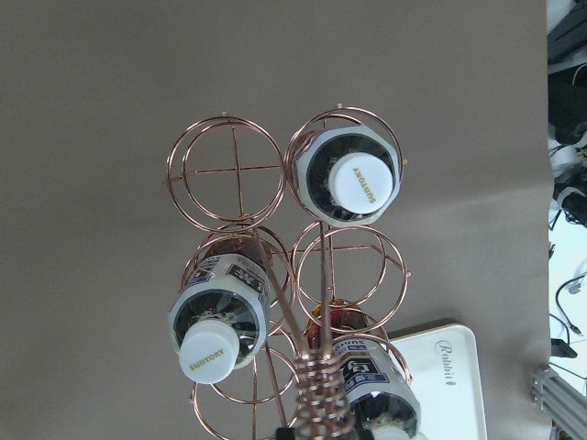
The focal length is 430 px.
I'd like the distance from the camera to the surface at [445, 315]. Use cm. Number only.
64
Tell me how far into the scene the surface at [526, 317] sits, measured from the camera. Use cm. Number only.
66
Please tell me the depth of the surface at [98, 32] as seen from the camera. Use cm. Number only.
49
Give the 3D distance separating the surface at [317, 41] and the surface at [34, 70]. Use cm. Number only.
33
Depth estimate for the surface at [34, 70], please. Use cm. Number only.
49
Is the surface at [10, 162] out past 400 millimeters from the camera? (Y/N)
Y
